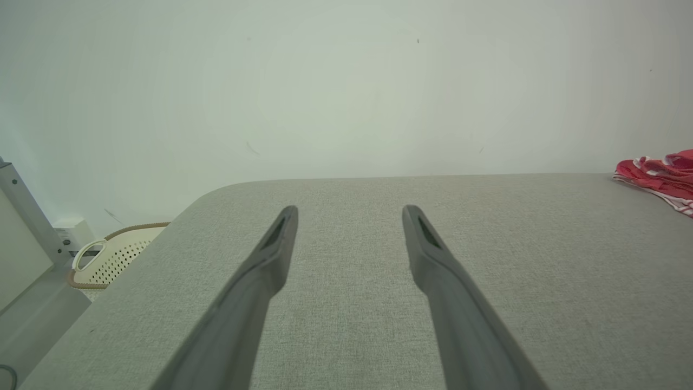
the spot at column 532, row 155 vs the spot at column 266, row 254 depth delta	55.8 centimetres
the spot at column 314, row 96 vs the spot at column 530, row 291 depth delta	34.4 centimetres
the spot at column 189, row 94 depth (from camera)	59.0 centimetres
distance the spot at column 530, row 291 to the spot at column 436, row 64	48.1 centimetres
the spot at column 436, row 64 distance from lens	55.9 centimetres
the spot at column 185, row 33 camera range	54.1 centimetres
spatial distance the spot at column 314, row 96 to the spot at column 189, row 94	28.5 centimetres
